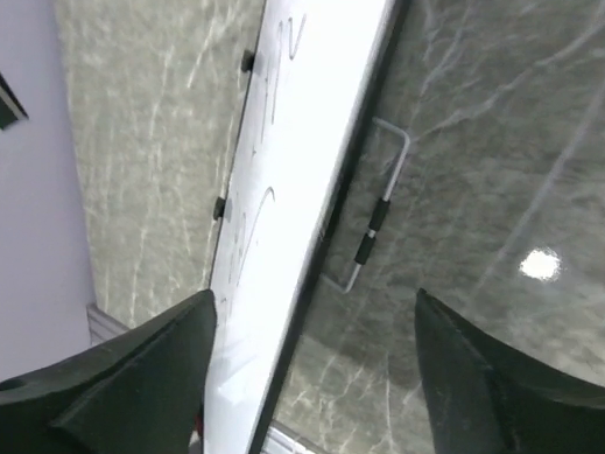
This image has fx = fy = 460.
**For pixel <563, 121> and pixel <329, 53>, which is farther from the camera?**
pixel <563, 121>

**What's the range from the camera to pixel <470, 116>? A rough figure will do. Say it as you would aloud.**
three hundred six millimetres

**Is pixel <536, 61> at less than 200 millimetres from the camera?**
no

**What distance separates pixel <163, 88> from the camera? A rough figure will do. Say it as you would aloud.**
five hundred thirty-nine millimetres

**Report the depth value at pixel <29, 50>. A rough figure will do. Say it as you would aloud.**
six hundred ninety-three millimetres

